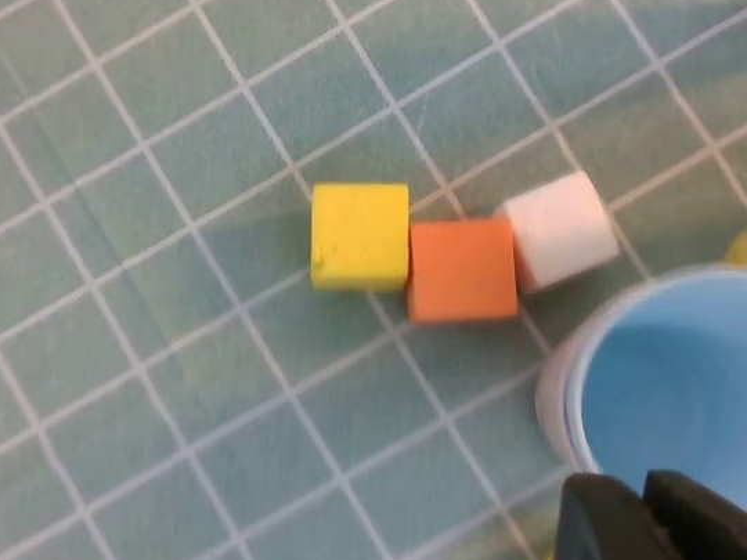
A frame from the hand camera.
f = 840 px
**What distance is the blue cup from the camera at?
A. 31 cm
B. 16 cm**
A.

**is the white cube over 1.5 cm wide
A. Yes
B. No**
A.

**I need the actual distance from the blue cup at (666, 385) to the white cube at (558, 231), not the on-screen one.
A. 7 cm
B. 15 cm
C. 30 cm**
A.

